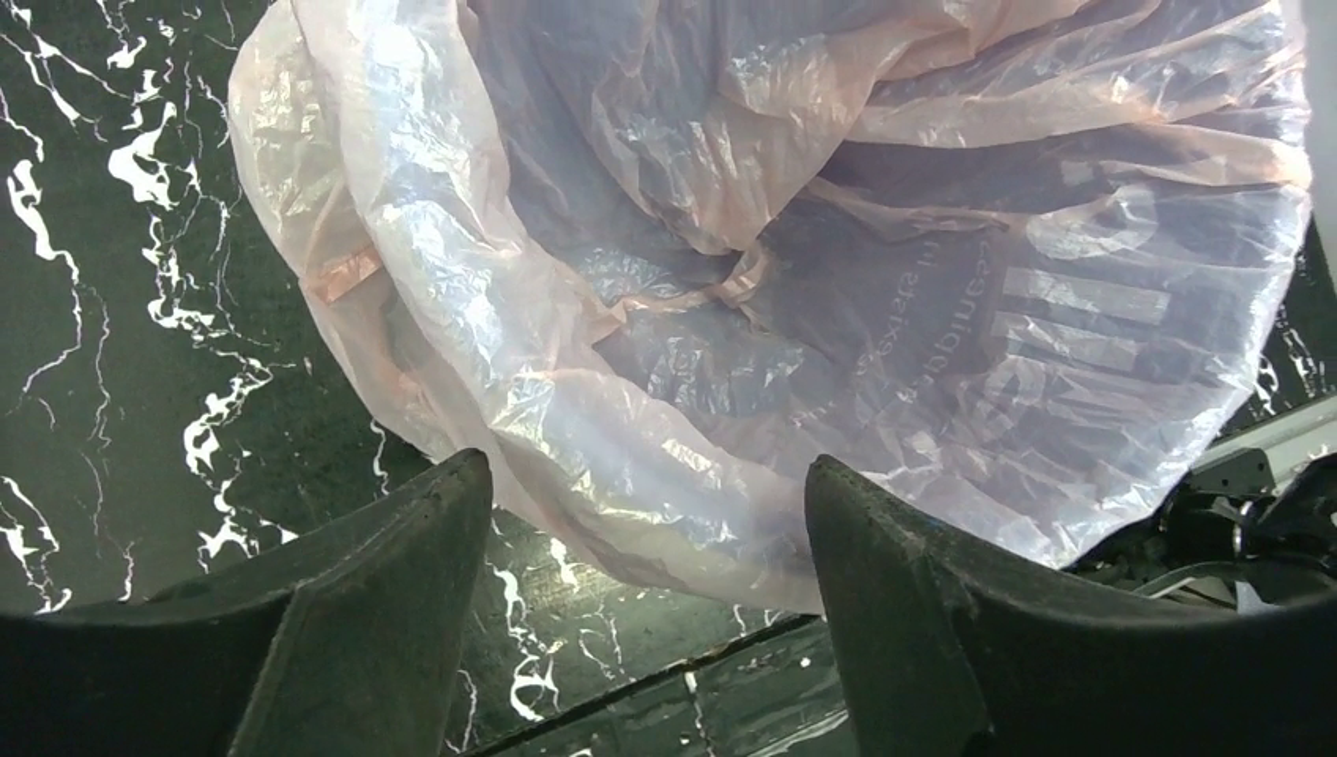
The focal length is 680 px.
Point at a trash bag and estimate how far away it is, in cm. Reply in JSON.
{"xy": [699, 243], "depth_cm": 34.9}
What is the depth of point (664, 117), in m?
0.297
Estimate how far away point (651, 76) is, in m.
0.282
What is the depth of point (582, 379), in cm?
13.4
